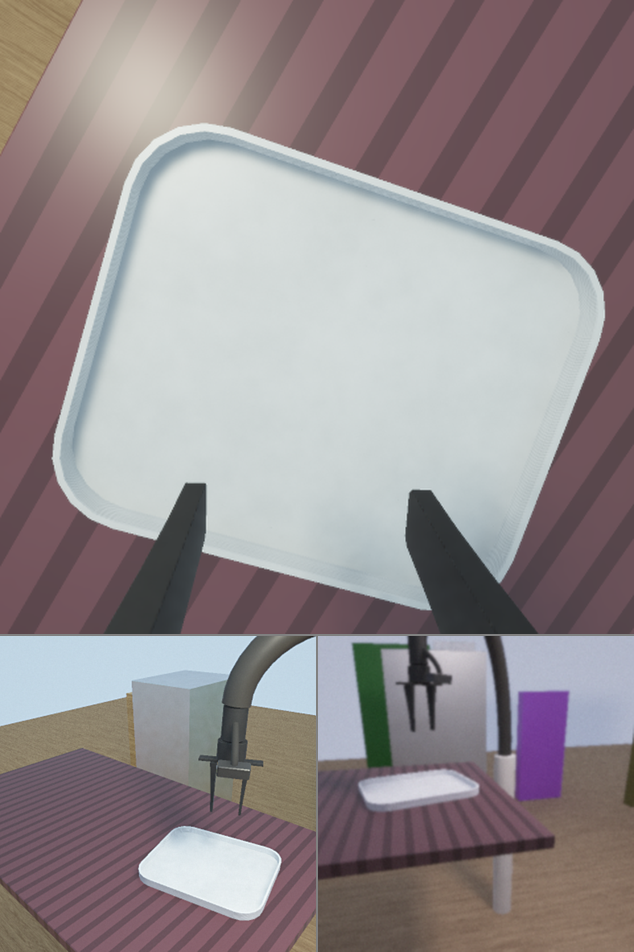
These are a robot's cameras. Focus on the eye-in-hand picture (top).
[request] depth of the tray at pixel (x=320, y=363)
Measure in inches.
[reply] 11.6
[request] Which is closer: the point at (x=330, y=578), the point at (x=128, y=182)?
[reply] point at (x=128, y=182)
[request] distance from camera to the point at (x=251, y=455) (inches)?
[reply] 11.7
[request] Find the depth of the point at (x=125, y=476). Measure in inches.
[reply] 11.4
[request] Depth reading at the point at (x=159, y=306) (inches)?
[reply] 11.0
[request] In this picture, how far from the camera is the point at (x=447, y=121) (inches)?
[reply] 11.3
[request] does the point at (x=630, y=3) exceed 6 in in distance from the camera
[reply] Yes
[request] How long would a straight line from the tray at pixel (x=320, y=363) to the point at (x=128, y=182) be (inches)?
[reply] 6.3
